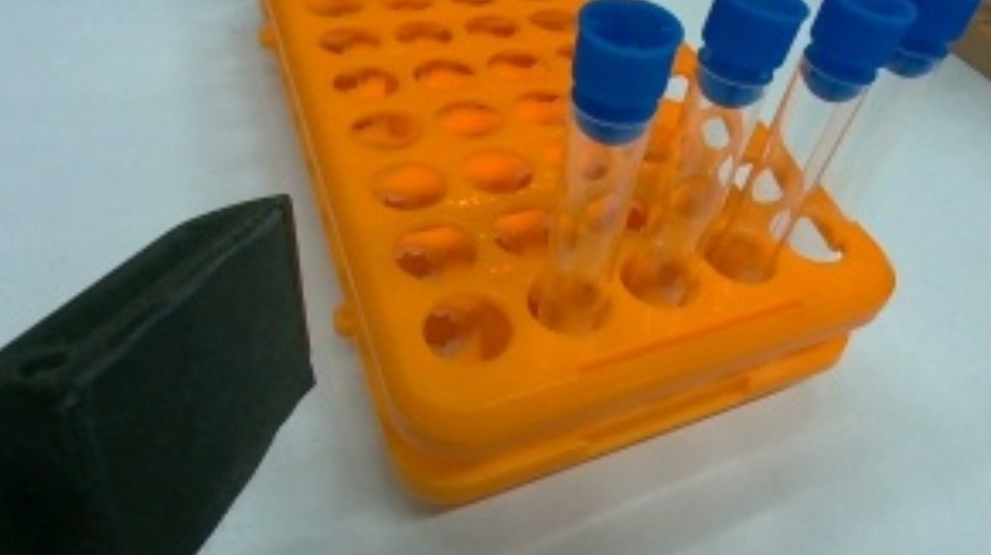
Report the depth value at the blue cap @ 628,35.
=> 115 millimeters
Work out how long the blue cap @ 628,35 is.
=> 22 millimeters
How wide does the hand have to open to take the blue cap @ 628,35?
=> 15 millimeters
